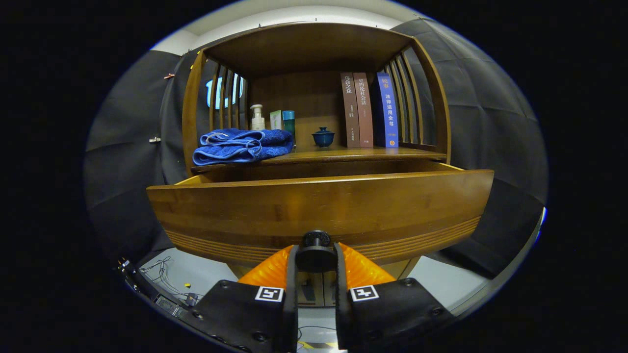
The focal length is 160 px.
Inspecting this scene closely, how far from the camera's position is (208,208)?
155 millimetres

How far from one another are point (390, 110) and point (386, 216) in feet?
1.210

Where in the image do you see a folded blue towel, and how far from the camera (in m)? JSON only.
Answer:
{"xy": [243, 145], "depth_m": 0.252}

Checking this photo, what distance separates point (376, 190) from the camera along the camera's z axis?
0.147 m

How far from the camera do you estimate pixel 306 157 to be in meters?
0.265

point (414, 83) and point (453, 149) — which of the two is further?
point (453, 149)

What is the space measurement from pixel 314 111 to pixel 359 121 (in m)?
0.217

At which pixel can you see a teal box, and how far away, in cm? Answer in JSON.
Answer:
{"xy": [289, 121], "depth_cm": 45.2}

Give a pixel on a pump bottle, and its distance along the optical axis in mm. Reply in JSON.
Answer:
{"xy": [257, 118], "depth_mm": 448}

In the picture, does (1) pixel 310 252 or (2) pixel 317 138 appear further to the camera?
(2) pixel 317 138

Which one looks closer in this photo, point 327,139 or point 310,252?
point 310,252

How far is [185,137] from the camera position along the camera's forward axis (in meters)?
0.234

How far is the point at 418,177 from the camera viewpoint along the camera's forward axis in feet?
0.465

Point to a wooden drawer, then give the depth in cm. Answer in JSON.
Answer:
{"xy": [318, 205], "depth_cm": 15.1}

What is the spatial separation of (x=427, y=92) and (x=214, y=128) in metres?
1.071

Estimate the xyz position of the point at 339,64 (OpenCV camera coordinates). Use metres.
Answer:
(0.079, -0.499, 0.427)

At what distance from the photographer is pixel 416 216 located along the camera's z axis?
0.508ft

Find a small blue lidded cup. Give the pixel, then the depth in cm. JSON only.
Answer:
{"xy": [323, 136], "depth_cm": 46.2}

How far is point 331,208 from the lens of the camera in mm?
152

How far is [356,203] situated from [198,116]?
1.175m

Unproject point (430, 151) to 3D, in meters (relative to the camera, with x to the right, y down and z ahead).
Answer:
(0.259, -0.084, 0.298)

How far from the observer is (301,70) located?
0.481 m
